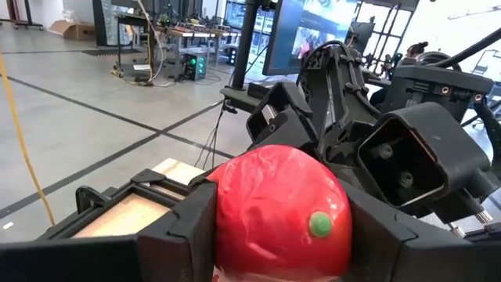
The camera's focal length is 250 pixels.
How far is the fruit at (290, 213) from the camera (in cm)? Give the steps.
Actual span ≈ 4.5 cm
Edge pixels: (215, 213), (350, 213)
Span in the image = 350 − 215 = 135 px
Depth = focal length × actual span ÷ span in the image = 250 × 4.5 ÷ 135 = 8.3 cm
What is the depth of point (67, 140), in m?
2.274
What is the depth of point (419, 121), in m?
0.132
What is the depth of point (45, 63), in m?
4.032
